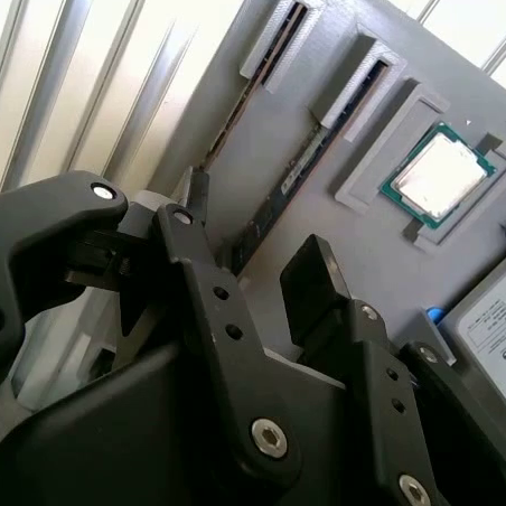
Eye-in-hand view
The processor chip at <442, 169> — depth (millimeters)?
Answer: 190 millimeters.
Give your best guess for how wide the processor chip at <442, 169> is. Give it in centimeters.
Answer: 3.6 centimeters.
